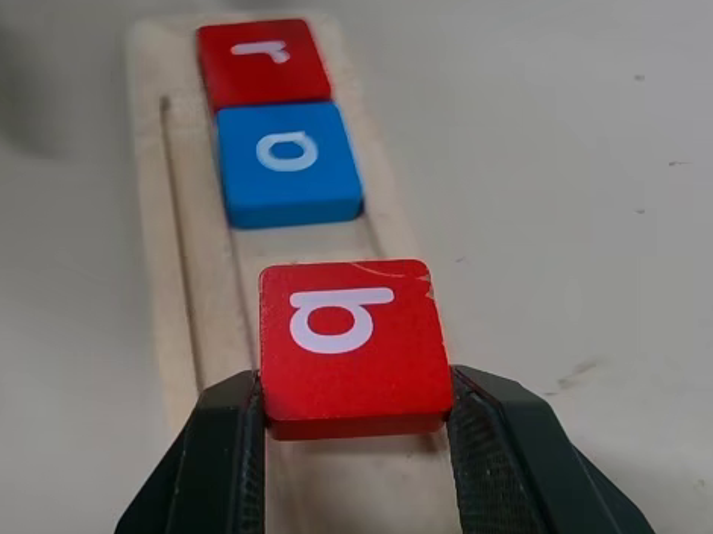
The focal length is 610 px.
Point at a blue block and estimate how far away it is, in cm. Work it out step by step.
Position in the image: (290, 173)
Endpoints: (221, 169), (354, 160)
Apparent size = sqrt((354 - 221)^2 + (169 - 160)^2) = 133 px
Physical size ≈ 3.1 cm
Distance from the camera = focal length * physical size / apparent size = 610 * 3.1 / 133 = 14.2 cm
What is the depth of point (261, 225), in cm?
13.7
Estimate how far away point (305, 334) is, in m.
0.100
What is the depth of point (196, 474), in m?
0.070
